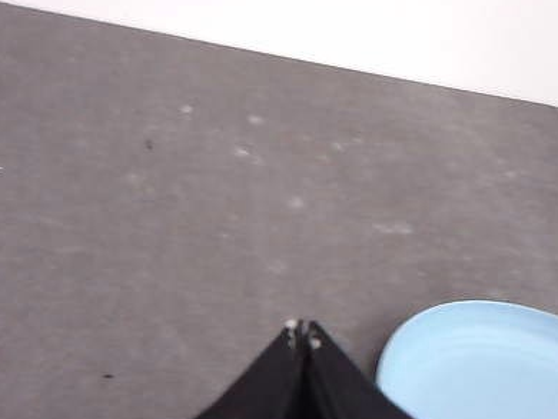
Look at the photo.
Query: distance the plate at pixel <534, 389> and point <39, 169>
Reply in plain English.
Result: Best guess: 356 millimeters.
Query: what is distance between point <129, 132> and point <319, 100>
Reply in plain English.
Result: That's roughly 234 millimeters.
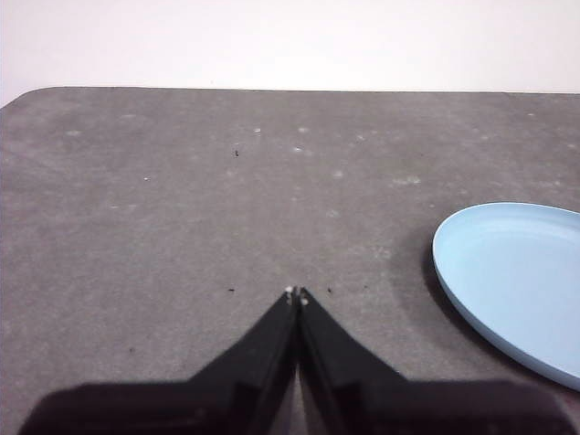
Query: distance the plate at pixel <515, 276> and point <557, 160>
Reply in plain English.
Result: Best guess: 296 millimeters.
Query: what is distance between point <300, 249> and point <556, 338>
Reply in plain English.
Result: That's roughly 194 millimeters.
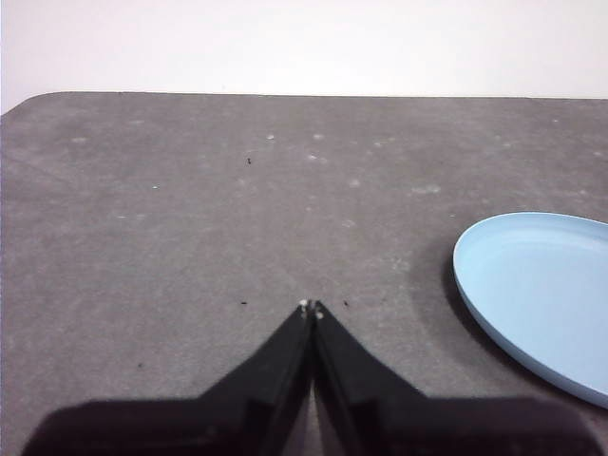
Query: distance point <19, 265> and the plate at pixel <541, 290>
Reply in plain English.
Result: Best guess: 397 millimeters.
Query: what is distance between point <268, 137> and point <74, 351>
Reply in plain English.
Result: That's roughly 382 millimeters.
